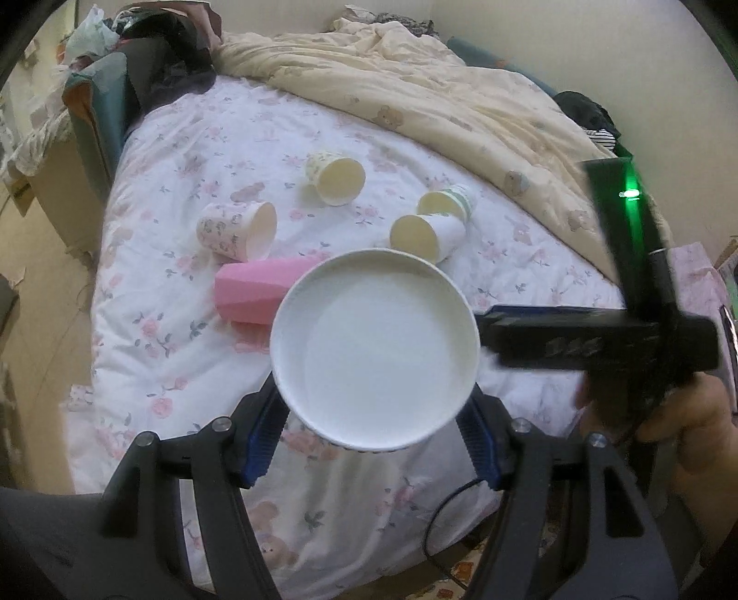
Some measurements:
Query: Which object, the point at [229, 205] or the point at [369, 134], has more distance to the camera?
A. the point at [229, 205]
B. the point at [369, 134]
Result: B.
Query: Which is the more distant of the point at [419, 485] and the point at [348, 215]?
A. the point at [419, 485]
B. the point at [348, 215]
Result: B.
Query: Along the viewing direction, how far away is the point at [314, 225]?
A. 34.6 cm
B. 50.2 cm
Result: A.
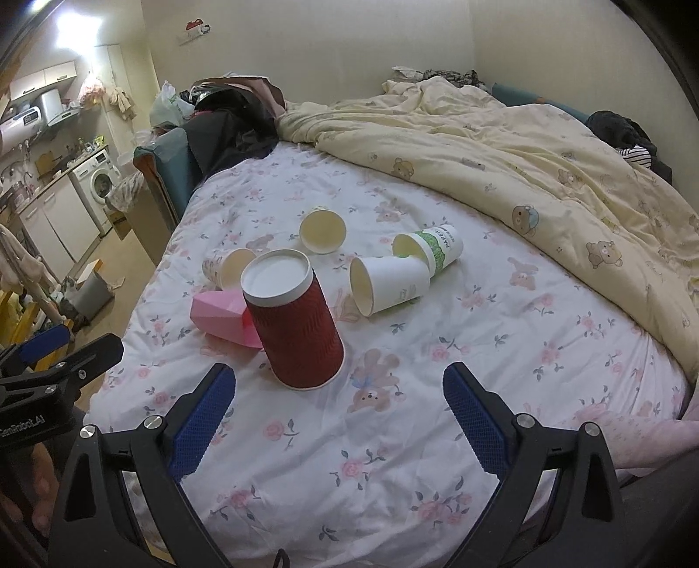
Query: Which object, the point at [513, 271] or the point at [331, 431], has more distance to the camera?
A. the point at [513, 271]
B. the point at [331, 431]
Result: A.
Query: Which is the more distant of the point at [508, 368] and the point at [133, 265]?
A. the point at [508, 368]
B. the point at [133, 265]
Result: B.
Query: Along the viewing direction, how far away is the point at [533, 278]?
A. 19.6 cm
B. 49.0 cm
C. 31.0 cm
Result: C.
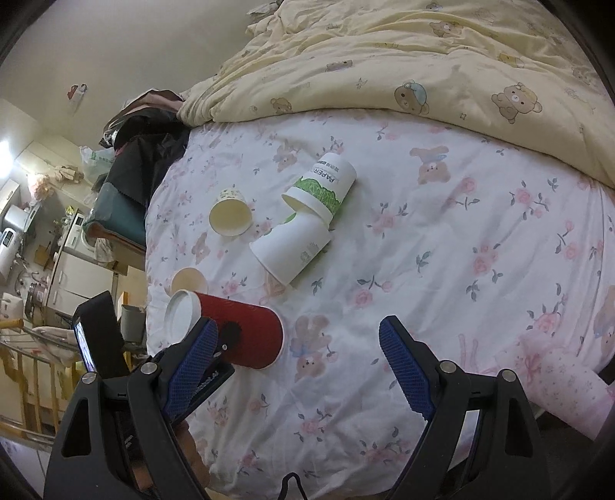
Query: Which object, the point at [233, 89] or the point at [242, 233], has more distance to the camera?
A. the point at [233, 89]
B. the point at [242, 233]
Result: A.
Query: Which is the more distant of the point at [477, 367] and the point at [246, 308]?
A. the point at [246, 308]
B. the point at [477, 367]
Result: A.
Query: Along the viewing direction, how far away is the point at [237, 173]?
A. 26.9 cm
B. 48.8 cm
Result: B.
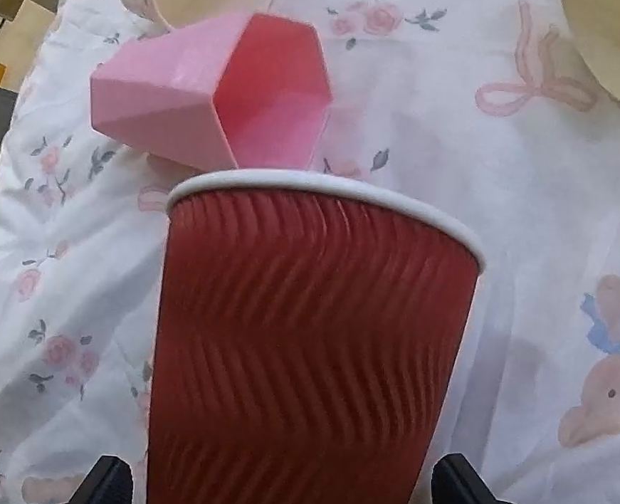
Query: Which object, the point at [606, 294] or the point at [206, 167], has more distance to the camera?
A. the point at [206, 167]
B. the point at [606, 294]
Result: A.
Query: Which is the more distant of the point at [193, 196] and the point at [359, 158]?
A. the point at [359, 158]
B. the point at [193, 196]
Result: A.
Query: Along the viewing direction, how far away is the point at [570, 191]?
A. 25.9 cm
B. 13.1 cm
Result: B.
